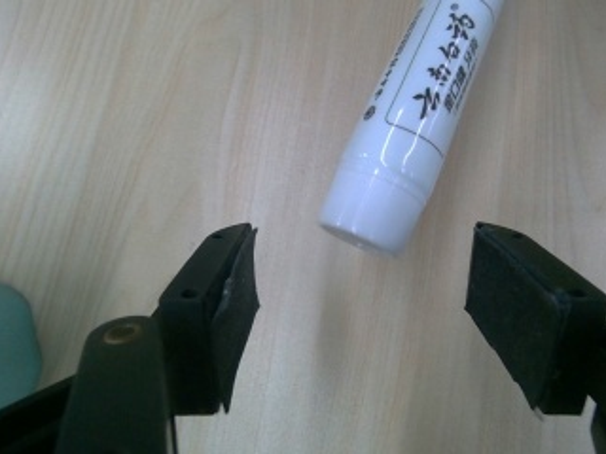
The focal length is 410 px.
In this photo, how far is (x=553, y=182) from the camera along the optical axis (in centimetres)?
16.3

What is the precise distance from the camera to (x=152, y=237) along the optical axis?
183mm

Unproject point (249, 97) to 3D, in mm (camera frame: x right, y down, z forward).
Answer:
(-25, -60, 191)

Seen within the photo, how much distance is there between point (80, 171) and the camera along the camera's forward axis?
0.195m

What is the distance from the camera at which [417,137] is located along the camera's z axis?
5.01 inches

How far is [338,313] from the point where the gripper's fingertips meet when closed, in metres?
0.061

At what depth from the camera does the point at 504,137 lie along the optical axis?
0.170 metres

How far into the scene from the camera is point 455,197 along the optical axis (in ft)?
0.552

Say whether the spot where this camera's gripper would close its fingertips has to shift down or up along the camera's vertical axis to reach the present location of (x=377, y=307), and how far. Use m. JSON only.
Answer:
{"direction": "down", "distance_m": 0.025}

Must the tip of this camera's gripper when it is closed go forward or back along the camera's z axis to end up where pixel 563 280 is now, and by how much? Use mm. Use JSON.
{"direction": "back", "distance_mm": 42}

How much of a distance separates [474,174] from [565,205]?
3.8cm

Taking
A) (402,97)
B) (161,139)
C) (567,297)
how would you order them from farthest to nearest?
(161,139) → (402,97) → (567,297)

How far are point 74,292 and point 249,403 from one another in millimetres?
91

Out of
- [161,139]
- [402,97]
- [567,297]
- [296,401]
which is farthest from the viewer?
[161,139]

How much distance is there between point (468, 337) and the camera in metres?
0.157

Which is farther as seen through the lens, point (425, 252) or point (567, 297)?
point (425, 252)

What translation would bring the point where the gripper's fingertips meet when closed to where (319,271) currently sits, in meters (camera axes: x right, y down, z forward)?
(-0.008, 0.011, 0.058)

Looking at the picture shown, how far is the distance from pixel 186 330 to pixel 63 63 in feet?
0.642

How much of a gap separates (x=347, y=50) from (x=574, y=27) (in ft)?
0.331

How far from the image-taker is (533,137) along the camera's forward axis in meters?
0.169

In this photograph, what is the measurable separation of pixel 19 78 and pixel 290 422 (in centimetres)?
20.9

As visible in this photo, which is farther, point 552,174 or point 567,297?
point 552,174

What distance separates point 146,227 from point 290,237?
0.065m

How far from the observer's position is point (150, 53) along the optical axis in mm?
203

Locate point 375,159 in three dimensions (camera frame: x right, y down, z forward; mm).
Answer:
(23, -21, 127)

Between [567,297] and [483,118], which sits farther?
[483,118]

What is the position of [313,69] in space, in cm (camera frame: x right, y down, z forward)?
(0.5, -7.3, 18.9)
